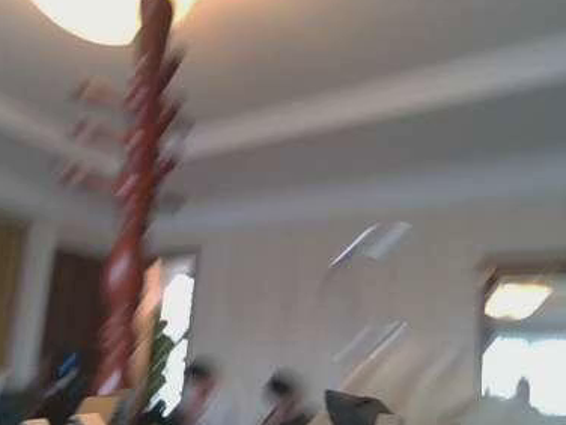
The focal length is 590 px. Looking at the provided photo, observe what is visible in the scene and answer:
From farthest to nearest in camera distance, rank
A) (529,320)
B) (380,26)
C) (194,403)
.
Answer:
(194,403) > (529,320) > (380,26)

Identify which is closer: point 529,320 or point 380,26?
point 380,26

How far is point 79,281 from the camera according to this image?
16.927ft

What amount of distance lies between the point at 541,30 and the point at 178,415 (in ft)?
10.736

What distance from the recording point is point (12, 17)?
292.0 centimetres

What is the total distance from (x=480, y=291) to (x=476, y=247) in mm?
282

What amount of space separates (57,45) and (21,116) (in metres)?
0.999

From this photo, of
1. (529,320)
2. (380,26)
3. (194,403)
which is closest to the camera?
(380,26)

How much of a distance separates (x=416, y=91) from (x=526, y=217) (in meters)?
1.140

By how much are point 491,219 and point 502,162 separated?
35.3 centimetres

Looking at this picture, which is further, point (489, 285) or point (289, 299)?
point (289, 299)

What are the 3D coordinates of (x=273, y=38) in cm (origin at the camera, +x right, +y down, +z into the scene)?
(-5.6, -85.0, 301.0)

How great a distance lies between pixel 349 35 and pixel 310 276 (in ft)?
6.583

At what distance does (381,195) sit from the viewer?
4343 mm

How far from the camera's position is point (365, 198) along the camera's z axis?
440.8 centimetres

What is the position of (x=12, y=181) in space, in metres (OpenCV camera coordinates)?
(-2.285, -0.274, 4.792)

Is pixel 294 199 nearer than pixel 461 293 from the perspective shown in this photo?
No

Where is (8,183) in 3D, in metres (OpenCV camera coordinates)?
(-2.312, -0.260, 4.761)

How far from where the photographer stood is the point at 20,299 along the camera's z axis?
17.400 ft

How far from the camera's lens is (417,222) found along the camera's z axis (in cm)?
413.8

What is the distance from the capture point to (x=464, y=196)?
402.6 centimetres

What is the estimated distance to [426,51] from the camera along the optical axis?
3.049 m

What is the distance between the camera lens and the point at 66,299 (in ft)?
16.525
